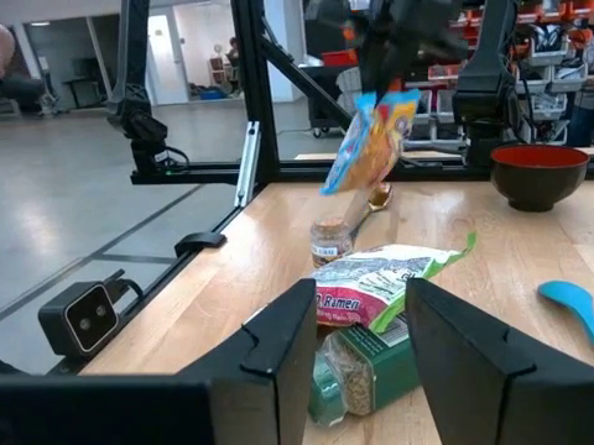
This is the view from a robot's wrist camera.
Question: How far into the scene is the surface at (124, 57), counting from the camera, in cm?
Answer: ~70.9cm

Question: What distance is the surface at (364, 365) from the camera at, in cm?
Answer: ~23.5cm

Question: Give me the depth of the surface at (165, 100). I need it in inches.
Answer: ~213.4in

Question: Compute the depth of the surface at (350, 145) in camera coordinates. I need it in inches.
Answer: ~17.7in

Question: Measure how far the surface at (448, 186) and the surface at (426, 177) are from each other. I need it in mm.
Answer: ~39mm

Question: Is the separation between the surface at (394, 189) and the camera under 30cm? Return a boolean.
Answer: false

